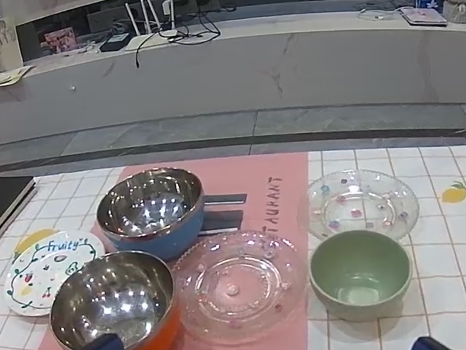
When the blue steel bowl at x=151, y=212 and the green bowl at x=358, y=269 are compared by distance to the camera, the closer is the green bowl.
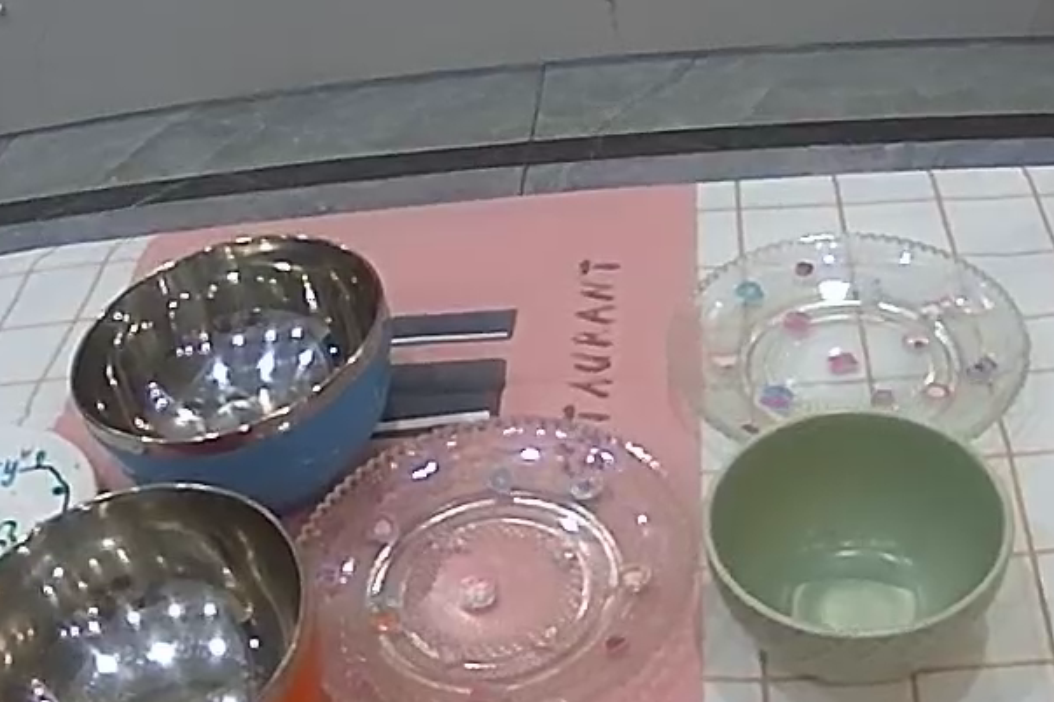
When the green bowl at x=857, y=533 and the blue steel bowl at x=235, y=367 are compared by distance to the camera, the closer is the green bowl.
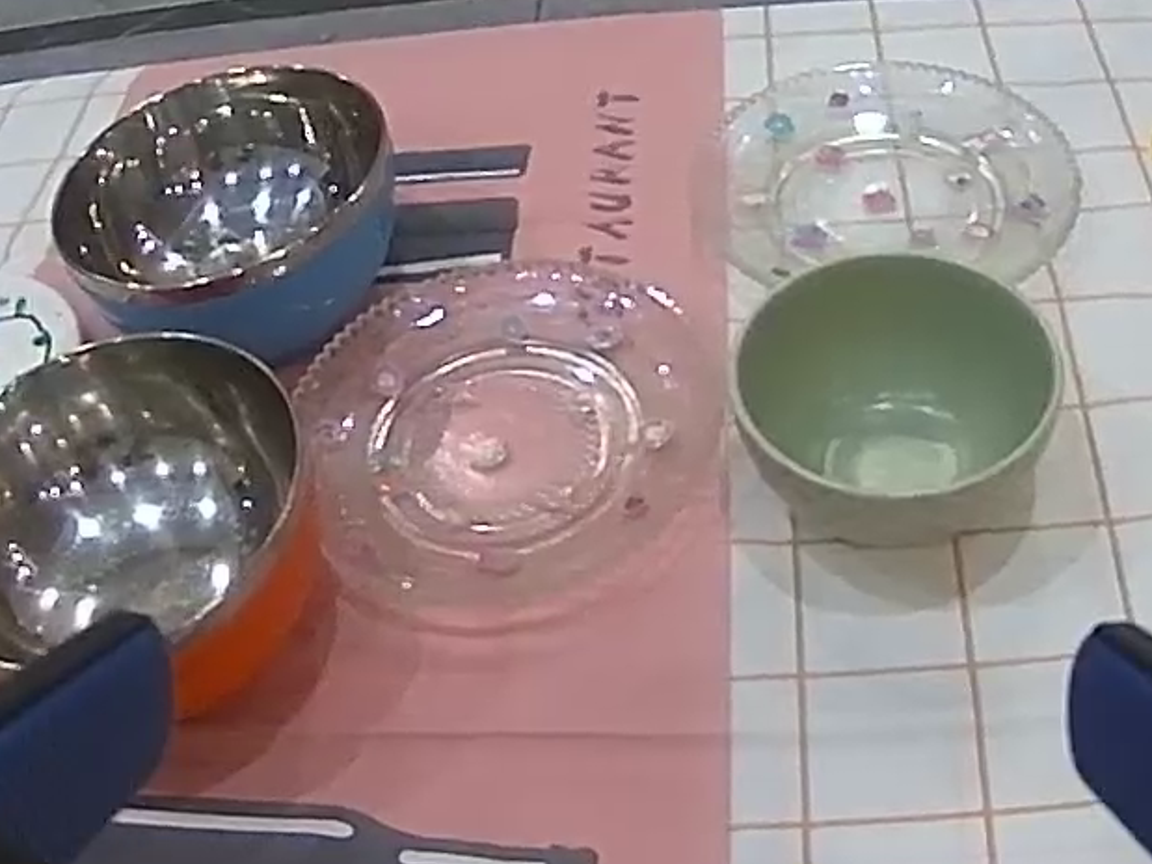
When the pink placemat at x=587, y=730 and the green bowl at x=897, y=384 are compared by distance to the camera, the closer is the pink placemat.
